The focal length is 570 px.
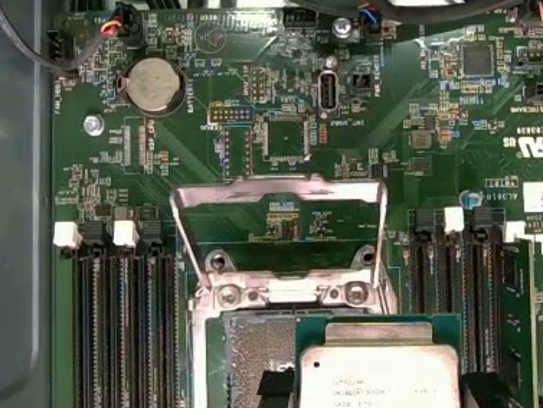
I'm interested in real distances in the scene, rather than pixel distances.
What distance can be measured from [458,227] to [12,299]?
15.4cm

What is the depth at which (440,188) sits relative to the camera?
0.210 metres

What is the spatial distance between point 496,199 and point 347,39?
83 mm

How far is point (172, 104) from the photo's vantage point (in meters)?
0.217

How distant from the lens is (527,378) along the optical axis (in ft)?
0.591

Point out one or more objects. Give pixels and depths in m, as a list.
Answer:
- cpu cover [277,193]: 0.216 m

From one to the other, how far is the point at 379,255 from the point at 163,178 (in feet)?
0.282

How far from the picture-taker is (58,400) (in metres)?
0.223

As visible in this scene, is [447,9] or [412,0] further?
[412,0]

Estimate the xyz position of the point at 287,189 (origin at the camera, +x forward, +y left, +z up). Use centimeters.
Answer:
(21.4, -0.6, 0.6)

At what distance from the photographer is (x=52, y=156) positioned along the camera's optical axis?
226 mm

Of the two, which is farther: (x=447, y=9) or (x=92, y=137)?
(x=92, y=137)

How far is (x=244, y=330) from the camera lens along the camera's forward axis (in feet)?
0.706

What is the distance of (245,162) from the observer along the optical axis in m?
0.218

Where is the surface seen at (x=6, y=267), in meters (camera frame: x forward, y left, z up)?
(0.203, 0.087, -0.021)

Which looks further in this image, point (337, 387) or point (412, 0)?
point (412, 0)

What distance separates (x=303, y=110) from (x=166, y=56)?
5.6cm

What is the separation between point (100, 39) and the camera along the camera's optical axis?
0.686 feet
